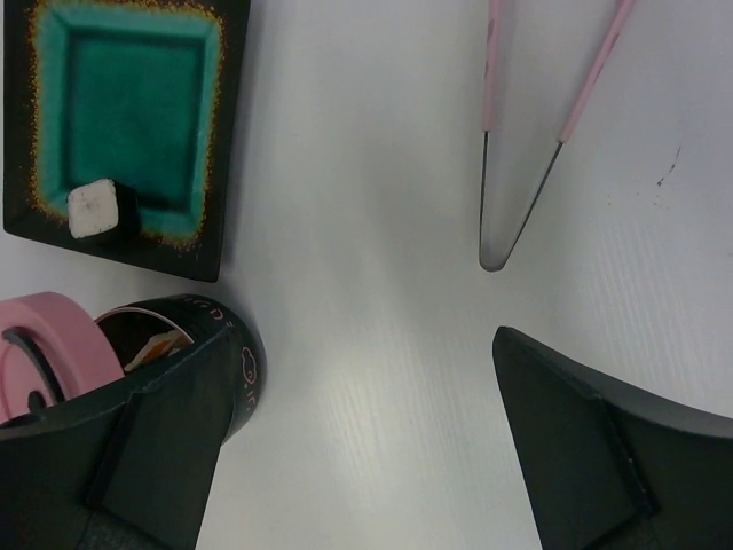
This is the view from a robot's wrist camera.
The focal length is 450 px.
The fingertips would draw even with the pink lid after a forward move of 0.05 meters.
The sideways correction needed to align the end effector with the pink lid is 0.16 meters to the left.
